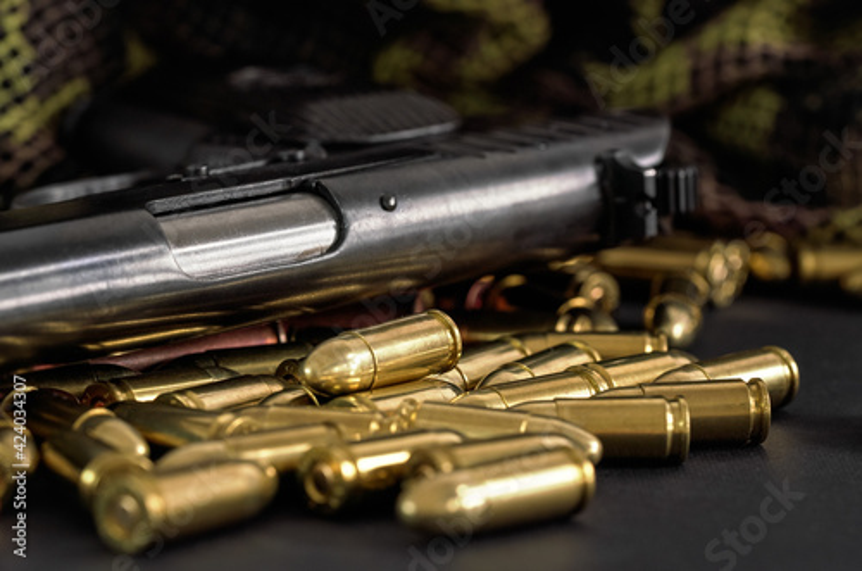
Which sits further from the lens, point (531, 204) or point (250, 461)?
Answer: point (531, 204)
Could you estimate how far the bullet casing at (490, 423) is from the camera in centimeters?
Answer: approx. 26.3 centimeters
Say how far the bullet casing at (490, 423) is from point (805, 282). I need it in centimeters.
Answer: approx. 14.2 centimeters
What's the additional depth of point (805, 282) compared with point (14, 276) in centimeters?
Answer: approx. 12.3 centimeters
